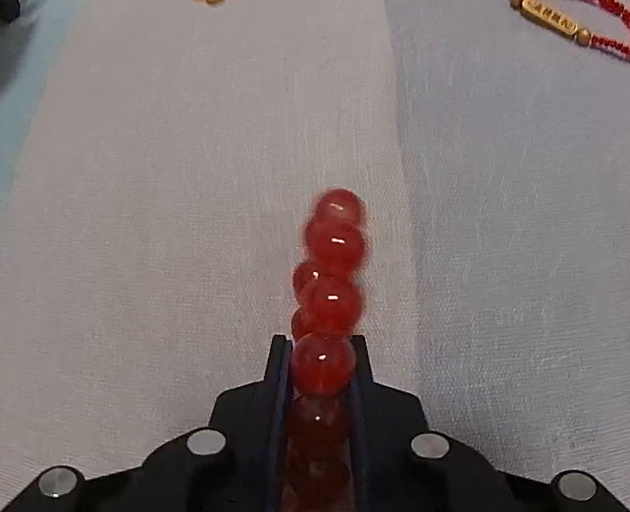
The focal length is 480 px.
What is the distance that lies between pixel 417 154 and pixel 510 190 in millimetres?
34

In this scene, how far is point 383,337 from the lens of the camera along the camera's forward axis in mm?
131

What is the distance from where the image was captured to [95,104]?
175 mm

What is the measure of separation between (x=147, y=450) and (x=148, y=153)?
101 mm

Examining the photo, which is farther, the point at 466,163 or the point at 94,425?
the point at 466,163

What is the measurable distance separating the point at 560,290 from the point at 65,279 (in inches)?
6.22

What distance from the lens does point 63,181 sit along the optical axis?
159mm

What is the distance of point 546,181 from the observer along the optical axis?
0.150 metres

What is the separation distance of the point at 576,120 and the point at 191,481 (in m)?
0.175

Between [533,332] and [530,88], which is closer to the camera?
[533,332]

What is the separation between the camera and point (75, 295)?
0.140 metres

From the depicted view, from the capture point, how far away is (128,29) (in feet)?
0.641

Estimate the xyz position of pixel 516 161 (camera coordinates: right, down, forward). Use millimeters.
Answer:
(70, -32, 154)

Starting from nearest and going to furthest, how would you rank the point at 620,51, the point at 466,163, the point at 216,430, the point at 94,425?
the point at 216,430 < the point at 94,425 < the point at 466,163 < the point at 620,51

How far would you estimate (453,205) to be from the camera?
14.7cm

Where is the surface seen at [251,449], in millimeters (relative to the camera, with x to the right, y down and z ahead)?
(-11, 34, 79)

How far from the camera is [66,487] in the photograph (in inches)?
2.53

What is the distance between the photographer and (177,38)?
0.620 feet

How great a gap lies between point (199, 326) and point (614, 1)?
246 millimetres

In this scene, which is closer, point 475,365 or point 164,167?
point 475,365

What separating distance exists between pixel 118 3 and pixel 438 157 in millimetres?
180

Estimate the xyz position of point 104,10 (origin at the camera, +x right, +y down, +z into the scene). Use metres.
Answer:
(-0.109, -0.125, 0.206)

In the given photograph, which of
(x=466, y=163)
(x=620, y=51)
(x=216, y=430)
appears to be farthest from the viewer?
(x=620, y=51)
